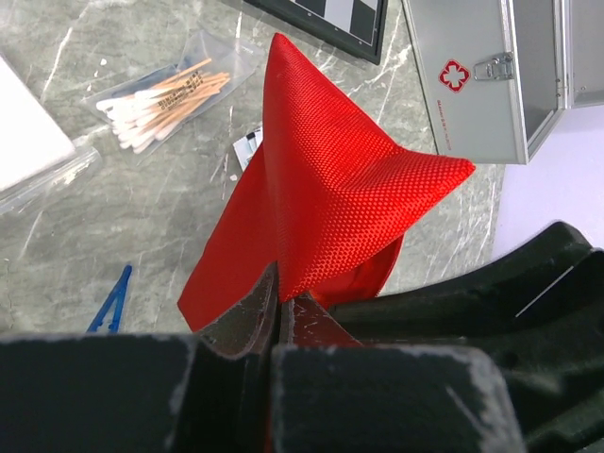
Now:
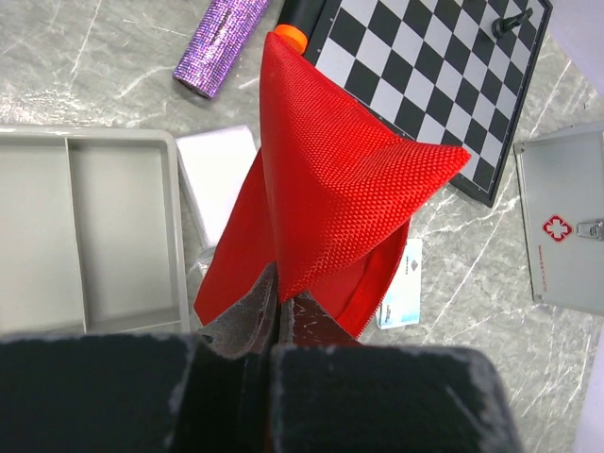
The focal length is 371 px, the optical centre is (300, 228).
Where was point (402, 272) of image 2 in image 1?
hidden
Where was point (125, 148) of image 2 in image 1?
out of view
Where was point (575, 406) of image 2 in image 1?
[486, 251]
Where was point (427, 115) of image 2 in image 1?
out of view
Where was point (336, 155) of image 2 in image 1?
moved
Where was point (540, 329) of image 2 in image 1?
hidden
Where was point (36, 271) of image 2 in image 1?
out of view
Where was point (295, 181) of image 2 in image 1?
moved
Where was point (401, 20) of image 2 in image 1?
out of view
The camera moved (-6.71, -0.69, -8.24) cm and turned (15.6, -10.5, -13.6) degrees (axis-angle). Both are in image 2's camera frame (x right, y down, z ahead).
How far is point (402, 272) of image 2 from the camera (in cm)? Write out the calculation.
Match in image 1: hidden, so can't triangulate
Depth by eye ≈ 43.5 cm
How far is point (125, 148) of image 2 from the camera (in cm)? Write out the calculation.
Match in image 1: out of view, so can't triangulate
Depth by eye ≈ 29.1 cm
